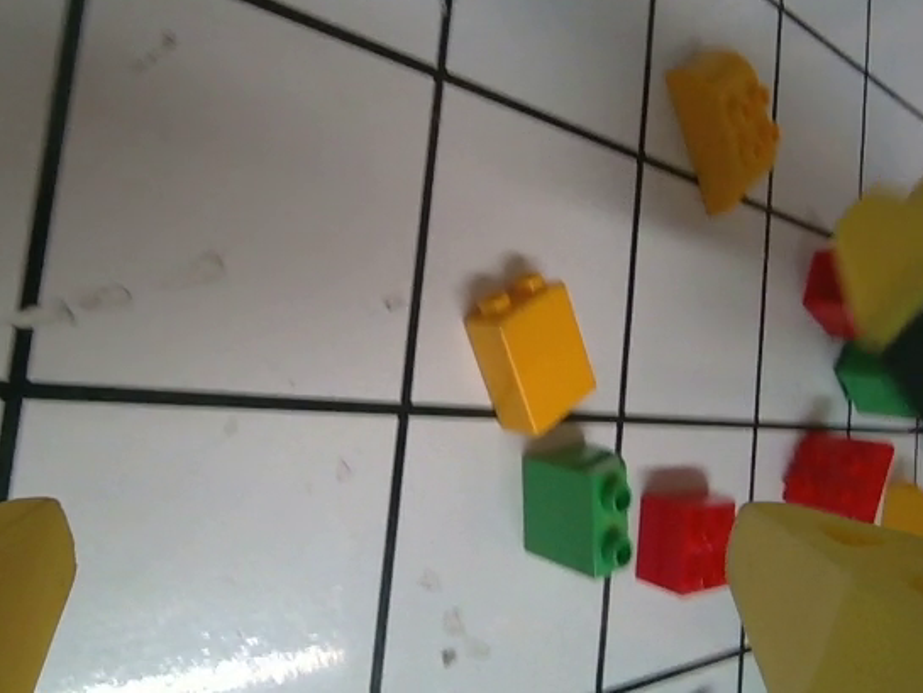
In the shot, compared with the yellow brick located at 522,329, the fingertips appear lower.
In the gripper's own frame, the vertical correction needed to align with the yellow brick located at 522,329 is 1.0 inches down.
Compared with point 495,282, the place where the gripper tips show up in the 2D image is lower.
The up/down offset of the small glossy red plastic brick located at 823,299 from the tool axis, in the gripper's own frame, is 3.0 inches down.
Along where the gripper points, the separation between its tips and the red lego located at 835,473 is 6.8 inches.
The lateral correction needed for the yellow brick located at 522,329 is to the right.
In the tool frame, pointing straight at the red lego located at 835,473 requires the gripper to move down.
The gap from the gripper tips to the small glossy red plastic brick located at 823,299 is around 12.5 inches.
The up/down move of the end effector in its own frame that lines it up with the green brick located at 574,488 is 2.8 inches down.
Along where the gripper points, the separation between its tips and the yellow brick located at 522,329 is 4.1 inches.
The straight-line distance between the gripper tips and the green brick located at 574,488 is 4.9 inches.
